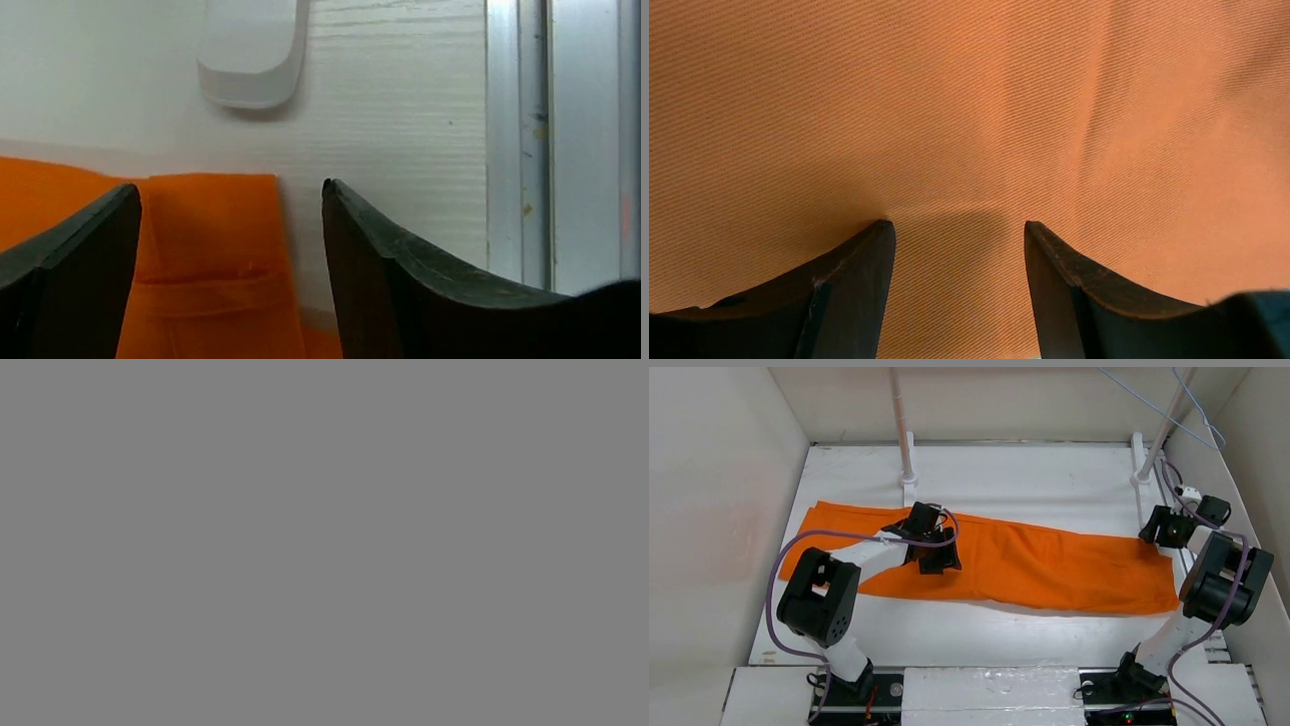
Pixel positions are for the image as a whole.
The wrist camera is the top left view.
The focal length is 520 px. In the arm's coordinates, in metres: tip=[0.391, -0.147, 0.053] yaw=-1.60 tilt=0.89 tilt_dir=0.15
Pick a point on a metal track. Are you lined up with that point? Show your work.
Metal track: pixel (579, 46)
Going straight down, the gripper lands at: (247, 185)
Error right in the image: about 0.103 m
Error up in the image: about 0.043 m
Image right, in the arm's axes = (cos(yaw), sin(yaw)) = (cos(-1.60), sin(-1.60)) = (-0.029, -1.000)
Image up, in the arm's axes = (-sin(yaw), cos(yaw)) = (1.000, -0.029)
Move = error right * image right + error up * image up = 0.103 * (-0.029, -1.000) + 0.043 * (1.000, -0.029) = (0.040, -0.104) m
New position = tip + move = (0.391, -0.147) + (0.040, -0.104) = (0.431, -0.251) m
Length of the move = sqrt(0.040^2 + (-0.104)^2) = 0.111 m
Lined up (within 0.02 m)? 0.111 >= 0.02, so no
